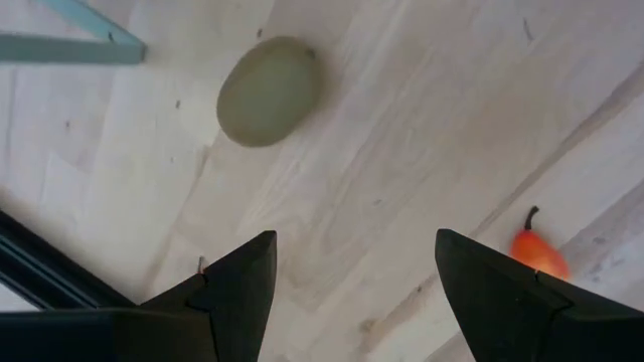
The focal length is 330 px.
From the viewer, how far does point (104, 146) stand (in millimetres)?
276

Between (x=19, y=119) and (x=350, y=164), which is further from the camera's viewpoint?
(x=19, y=119)

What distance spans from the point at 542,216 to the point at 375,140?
4.42 inches

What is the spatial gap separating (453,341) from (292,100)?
219 mm

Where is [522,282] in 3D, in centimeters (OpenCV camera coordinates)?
(4.2, 2.0, 6.8)

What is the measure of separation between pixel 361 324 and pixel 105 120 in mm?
271

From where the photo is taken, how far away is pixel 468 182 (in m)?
0.203

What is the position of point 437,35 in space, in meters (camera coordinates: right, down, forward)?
(0.062, -0.082, 0.178)

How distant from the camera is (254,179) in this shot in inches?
9.69

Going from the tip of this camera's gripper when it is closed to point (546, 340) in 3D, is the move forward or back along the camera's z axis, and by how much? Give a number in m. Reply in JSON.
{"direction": "back", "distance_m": 0.051}

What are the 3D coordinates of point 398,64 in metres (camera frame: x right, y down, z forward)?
(0.043, -0.070, 0.189)

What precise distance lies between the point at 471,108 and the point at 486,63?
0.080 ft

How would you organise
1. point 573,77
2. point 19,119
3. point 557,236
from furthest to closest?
1. point 19,119
2. point 557,236
3. point 573,77

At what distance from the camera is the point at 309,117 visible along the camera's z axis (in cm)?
21.5

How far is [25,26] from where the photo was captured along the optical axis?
252 mm

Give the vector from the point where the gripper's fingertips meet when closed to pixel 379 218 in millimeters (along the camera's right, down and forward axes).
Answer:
(29, 5, 120)

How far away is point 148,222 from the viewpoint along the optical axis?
296mm

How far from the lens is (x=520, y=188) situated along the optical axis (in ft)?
0.641

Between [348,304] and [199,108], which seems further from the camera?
[348,304]

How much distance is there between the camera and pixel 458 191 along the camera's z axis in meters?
0.207

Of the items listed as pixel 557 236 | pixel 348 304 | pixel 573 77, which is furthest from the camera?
pixel 348 304

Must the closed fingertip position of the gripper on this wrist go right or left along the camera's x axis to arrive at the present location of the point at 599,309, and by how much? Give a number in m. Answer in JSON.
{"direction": "right", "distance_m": 0.039}

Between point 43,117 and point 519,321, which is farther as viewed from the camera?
point 43,117

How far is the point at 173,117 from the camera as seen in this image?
0.246 m

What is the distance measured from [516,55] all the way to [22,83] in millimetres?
375

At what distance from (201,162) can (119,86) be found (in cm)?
8.5

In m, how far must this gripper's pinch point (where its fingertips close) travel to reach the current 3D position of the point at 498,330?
0.049
